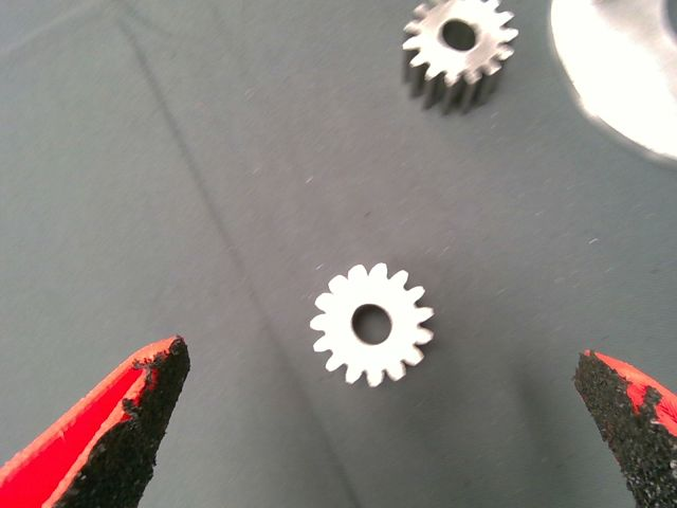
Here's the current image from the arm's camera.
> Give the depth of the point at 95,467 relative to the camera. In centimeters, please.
6.3 centimeters
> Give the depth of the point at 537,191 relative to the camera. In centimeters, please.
17.0 centimeters
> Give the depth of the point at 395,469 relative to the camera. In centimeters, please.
15.8 centimeters
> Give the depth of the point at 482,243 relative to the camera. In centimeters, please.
16.9 centimeters
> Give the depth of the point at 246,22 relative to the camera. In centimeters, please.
19.4 centimeters
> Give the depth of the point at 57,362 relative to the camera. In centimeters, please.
17.6 centimeters
